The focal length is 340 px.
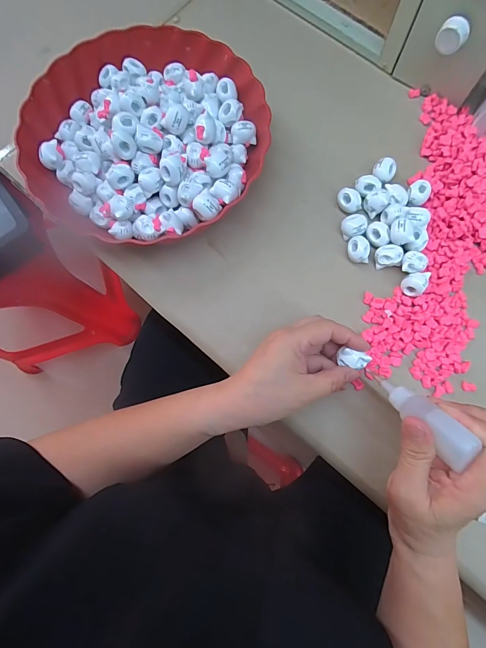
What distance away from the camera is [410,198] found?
13.71 inches

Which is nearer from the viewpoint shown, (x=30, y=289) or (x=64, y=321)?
(x=30, y=289)

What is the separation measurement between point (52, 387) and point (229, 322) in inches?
47.11

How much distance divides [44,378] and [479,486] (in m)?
1.358

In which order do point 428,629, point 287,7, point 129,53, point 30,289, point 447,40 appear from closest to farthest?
point 428,629 → point 447,40 → point 129,53 → point 287,7 → point 30,289

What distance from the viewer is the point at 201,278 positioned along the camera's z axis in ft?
1.141

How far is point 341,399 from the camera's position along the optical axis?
1.050ft

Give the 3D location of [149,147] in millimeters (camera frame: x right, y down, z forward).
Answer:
(-90, -170, 328)

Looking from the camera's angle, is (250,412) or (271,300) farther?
(271,300)

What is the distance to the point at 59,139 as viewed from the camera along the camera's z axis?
0.364 meters

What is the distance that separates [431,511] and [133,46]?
1.687ft

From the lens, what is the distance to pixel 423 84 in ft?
1.262

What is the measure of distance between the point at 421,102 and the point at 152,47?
0.309 meters

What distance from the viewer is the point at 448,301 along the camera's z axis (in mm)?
331

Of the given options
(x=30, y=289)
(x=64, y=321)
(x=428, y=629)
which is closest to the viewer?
(x=428, y=629)

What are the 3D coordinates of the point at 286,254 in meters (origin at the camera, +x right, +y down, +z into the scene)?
(0.045, -0.071, 0.352)

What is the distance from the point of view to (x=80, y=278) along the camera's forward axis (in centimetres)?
83.3

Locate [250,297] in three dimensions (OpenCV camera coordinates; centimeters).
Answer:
(0.8, -2.6, 34.2)

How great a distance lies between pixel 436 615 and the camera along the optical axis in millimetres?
251

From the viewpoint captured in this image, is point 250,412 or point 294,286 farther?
point 294,286

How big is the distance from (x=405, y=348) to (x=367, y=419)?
7.6cm

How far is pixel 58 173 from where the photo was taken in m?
0.356

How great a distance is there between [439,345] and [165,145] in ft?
1.077
